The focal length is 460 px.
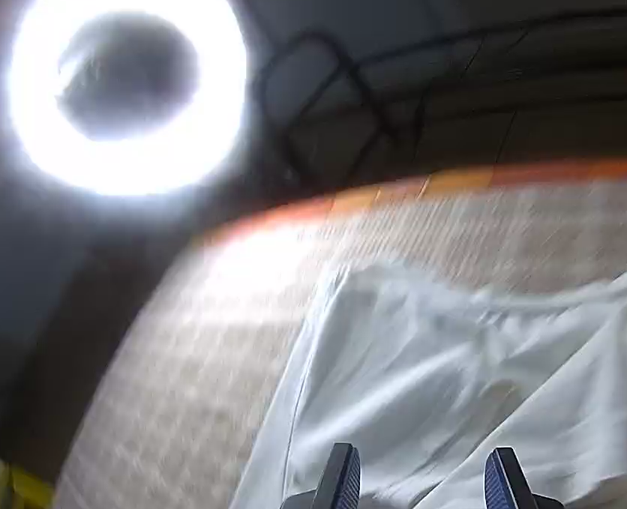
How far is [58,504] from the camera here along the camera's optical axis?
0.38 metres

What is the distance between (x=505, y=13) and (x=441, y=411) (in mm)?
1249

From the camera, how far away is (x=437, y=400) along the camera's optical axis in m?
0.20

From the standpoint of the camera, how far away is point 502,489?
8.6 centimetres

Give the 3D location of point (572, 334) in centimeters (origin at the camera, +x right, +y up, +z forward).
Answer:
(11.3, -3.3, 17.7)

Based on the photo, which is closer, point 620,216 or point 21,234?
point 620,216

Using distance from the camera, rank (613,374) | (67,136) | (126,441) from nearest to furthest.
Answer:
(613,374), (126,441), (67,136)

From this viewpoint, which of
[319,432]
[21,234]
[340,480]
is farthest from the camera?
[21,234]

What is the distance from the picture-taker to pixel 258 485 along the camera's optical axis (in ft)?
0.76

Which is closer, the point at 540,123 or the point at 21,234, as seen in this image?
the point at 540,123

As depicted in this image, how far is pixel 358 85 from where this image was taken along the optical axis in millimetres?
1038

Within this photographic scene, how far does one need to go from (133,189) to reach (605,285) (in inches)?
19.21

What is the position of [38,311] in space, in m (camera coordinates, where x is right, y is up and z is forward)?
(-1.627, -0.251, 2.333)

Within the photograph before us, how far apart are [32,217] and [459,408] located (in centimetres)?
270.7

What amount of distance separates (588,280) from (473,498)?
4.82 inches

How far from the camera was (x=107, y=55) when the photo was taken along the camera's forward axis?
15.85 inches

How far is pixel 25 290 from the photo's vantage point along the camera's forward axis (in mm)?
2247

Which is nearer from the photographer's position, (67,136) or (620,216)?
(620,216)

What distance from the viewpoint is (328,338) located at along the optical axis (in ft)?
0.83

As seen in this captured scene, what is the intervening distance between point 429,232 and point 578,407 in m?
0.17

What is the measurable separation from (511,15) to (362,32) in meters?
0.47

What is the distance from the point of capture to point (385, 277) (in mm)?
273

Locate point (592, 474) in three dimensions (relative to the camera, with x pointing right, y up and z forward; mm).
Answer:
(91, -72, 119)
